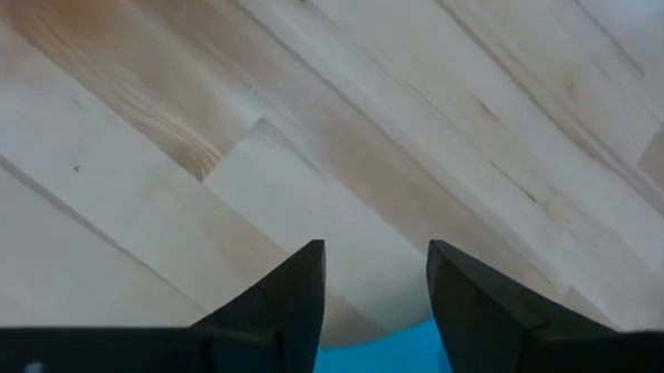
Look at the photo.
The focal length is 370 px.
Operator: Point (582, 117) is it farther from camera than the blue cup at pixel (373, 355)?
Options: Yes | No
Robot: Yes
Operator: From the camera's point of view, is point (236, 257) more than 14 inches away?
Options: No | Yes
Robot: No
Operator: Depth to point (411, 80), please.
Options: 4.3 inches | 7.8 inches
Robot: 7.8 inches
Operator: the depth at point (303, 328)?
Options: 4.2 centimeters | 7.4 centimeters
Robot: 7.4 centimeters
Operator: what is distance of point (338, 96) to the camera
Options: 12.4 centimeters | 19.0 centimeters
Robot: 19.0 centimeters
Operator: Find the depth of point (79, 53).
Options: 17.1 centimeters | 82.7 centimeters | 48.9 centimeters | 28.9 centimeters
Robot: 17.1 centimeters
